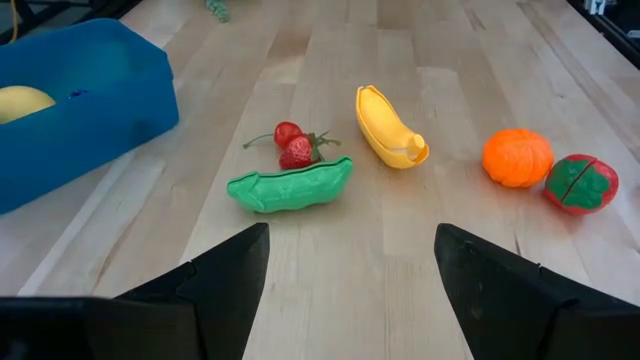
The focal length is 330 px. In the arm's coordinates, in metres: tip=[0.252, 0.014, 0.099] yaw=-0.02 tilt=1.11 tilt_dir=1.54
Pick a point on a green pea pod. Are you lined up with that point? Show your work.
Green pea pod: pixel (290, 187)
Going straight down, the gripper lands at: (337, 340)
Error right in the image: about -0.032 m
Error up in the image: about 0.094 m
Image right, in the arm's axes = (cos(yaw), sin(yaw)) = (cos(-0.02), sin(-0.02)) = (1.000, -0.020)
Image up, in the arm's axes = (-sin(yaw), cos(yaw)) = (0.020, 1.000)
Move = error right * image right + error up * image up = -0.032 * (1.000, -0.020) + 0.094 * (0.020, 1.000) = (-0.030, 0.095) m
Target = tip + move = (0.252, 0.014) + (-0.030, 0.095) = (0.222, 0.109) m
Distance to move = sqrt((-0.030)^2 + 0.095^2) = 0.100 m
Lined up (within 0.02 m)? 0.100 >= 0.02, so no
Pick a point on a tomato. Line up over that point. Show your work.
Tomato: pixel (579, 184)
Going straight down, the gripper lands at: (337, 340)
Error right in the image: about 0.175 m
Error up in the image: about 0.098 m
Image right, in the arm's axes = (cos(yaw), sin(yaw)) = (cos(-0.02), sin(-0.02)) = (1.000, -0.020)
Image up, in the arm's axes = (-sin(yaw), cos(yaw)) = (0.020, 1.000)
Move = error right * image right + error up * image up = 0.175 * (1.000, -0.020) + 0.098 * (0.020, 1.000) = (0.177, 0.095) m
Target = tip + move = (0.252, 0.014) + (0.177, 0.095) = (0.429, 0.109) m
Distance to move = sqrt(0.177^2 + 0.095^2) = 0.201 m
Lined up before moving (within 0.02 m)? 0.201 >= 0.02, so no
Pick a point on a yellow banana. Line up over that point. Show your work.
Yellow banana: pixel (389, 140)
Going straight down, the gripper lands at: (337, 340)
Error right in the image: about 0.043 m
Error up in the image: about 0.142 m
Image right, in the arm's axes = (cos(yaw), sin(yaw)) = (cos(-0.02), sin(-0.02)) = (1.000, -0.020)
Image up, in the arm's axes = (-sin(yaw), cos(yaw)) = (0.020, 1.000)
Move = error right * image right + error up * image up = 0.043 * (1.000, -0.020) + 0.142 * (0.020, 1.000) = (0.046, 0.141) m
Target = tip + move = (0.252, 0.014) + (0.046, 0.141) = (0.298, 0.155) m
Distance to move = sqrt(0.046^2 + 0.141^2) = 0.148 m
Lined up before moving (within 0.02 m)? 0.148 >= 0.02, so no
